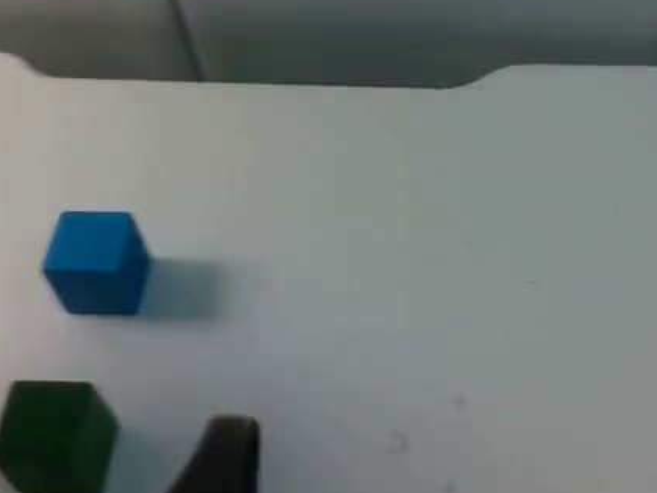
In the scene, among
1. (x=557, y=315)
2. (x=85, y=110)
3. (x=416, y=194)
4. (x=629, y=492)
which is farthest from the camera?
(x=85, y=110)

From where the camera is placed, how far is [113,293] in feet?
1.96

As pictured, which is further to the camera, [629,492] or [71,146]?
[71,146]

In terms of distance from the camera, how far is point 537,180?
0.64m

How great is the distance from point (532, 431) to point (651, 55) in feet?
1.15

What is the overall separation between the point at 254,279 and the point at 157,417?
0.361ft

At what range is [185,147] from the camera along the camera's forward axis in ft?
2.31

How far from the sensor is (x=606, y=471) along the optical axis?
0.52 metres

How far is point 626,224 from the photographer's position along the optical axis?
2.001 ft

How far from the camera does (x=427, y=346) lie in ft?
1.89

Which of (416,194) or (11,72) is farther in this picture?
(11,72)

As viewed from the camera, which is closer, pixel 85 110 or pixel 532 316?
pixel 532 316

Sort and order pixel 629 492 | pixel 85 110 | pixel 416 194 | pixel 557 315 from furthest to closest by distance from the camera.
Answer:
pixel 85 110
pixel 416 194
pixel 557 315
pixel 629 492

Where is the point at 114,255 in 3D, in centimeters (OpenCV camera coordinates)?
(-13.2, 0.6, 58.3)

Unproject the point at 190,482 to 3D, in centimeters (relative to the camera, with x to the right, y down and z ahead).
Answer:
(-1.4, 2.4, 9.8)

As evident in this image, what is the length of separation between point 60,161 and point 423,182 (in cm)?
27.4

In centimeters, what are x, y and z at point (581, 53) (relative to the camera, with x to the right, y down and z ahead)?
(19.8, -15.1, 75.6)

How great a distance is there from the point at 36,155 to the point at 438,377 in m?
0.36

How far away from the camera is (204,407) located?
57.3cm

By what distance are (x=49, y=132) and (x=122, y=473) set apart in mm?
301

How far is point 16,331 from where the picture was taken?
2.052ft

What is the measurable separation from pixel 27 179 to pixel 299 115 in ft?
0.69

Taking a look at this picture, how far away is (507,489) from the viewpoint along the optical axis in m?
0.52
